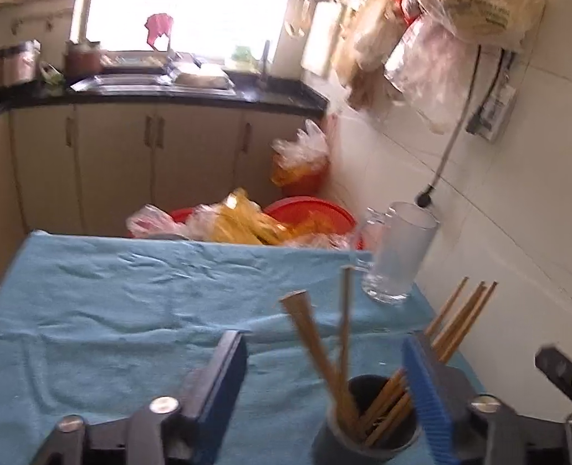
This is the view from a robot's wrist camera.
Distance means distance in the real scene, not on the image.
Question: Please give distance of point 287,125 from point 288,395. Tell me briefly.
Answer: Around 122.9cm, point to point.

Question: Please give distance of point 119,388 from point 299,274. Tell me briefly.
Answer: Around 33.1cm, point to point.

Question: Please give distance of point 357,18 from point 156,91. Tell me briefly.
Answer: Around 82.8cm, point to point.

Question: I want to know how far point 119,388 is from the camera. Tell me briefly.
Answer: 31.7cm or so.

Question: whats closer to the camera point 156,91 or point 288,395
Tell me briefly.
Answer: Point 288,395 is the nearer one.

Question: Give me the depth of point 357,18. Tell me briefly.
Answer: Its depth is about 97.6cm.

Question: Along the viewing direction, how far away is point 299,274? Tell me briefly.
Answer: The depth is 55.2cm.

